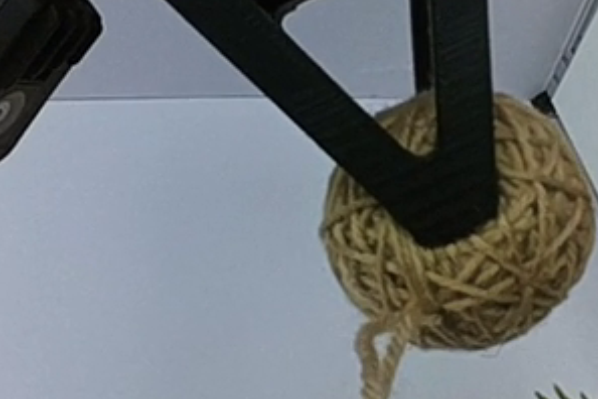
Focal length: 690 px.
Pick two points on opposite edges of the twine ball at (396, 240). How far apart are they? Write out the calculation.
Physical size: about 4.6 cm
Endpoints: (334, 175), (494, 345)
Size in pixels = sqrt((494 - 334)^2 + (345 - 175)^2) = 233 px
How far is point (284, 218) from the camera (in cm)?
63.1
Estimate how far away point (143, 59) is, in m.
0.651
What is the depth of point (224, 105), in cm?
71.3
